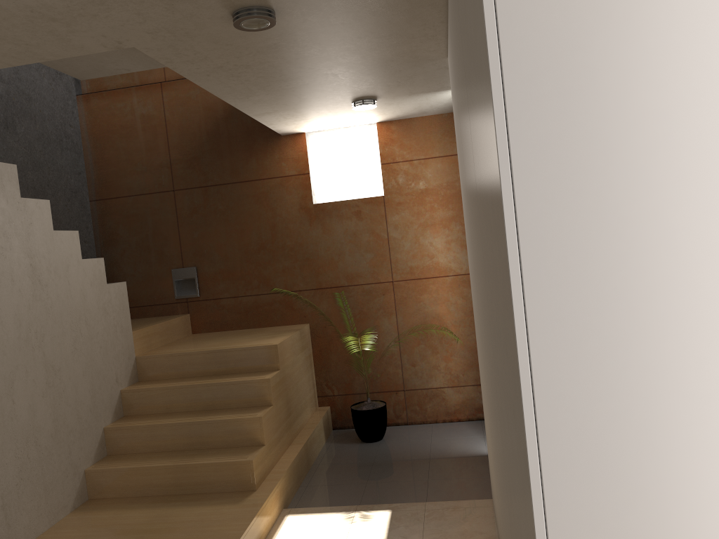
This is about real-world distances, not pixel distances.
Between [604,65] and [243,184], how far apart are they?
14.7 feet

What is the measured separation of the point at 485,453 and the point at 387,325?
1326 mm

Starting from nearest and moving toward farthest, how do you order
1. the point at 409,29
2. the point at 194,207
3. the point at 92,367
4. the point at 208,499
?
the point at 409,29
the point at 208,499
the point at 92,367
the point at 194,207

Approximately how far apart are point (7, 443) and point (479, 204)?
8.90 ft

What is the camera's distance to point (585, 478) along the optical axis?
111cm

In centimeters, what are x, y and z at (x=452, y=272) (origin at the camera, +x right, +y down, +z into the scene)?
(76, 3, 509)

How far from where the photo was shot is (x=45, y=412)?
344 centimetres

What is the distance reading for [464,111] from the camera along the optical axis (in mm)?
2156

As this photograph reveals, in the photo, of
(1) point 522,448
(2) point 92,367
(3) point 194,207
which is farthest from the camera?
(3) point 194,207

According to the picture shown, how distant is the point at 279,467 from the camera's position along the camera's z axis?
12.9ft

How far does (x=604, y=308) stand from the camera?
1.09 m

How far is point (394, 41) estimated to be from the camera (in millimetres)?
3060

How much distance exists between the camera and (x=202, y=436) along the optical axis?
3874 millimetres

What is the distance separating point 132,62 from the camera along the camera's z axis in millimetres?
3863

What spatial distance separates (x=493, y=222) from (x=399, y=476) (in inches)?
122

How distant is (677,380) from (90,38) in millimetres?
2538

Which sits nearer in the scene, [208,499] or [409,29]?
[409,29]

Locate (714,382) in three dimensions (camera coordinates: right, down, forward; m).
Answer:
(0.61, 0.20, 1.07)

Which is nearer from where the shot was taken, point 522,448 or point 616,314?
point 616,314

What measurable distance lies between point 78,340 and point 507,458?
2962 mm

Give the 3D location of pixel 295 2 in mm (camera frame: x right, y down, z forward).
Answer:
(-250, -1051, 2450)

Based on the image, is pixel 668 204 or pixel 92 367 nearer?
pixel 668 204

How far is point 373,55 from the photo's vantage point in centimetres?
327
